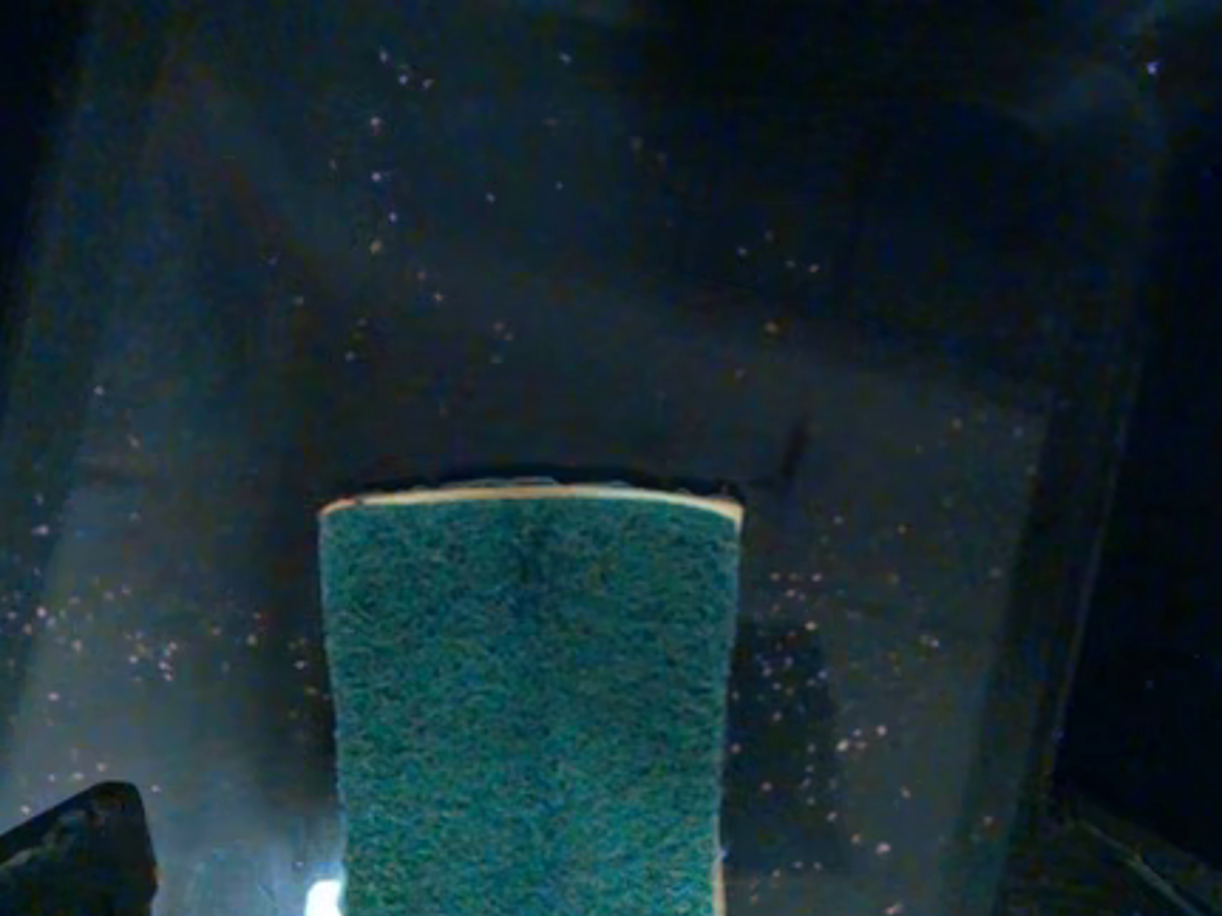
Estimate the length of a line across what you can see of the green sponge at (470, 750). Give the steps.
Real size ≈ 5.5 cm
Edges: (335, 750), (721, 750)
Size in pixels = 721 - 335 = 386 px
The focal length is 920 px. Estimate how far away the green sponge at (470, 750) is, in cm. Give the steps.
Distance from the camera = focal length · real size / size in pixels = 920 · 5.5 / 386 = 13.1 cm
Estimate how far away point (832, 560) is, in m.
0.144
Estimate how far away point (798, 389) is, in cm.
14.3
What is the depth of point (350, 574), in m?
0.129
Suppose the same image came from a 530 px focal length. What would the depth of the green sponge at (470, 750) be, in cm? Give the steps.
Distance from the camera = focal length · real size / size in pixels = 530 · 5.5 / 386 = 7.6 cm
